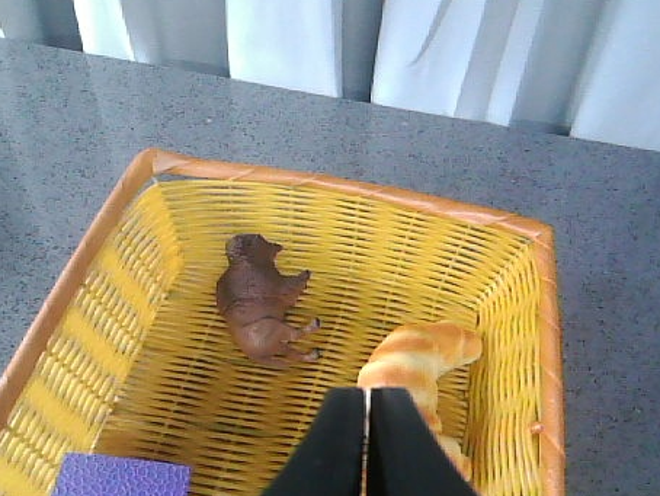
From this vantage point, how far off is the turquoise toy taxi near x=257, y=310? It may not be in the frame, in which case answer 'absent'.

absent

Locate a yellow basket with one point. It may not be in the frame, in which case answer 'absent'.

x=541, y=370

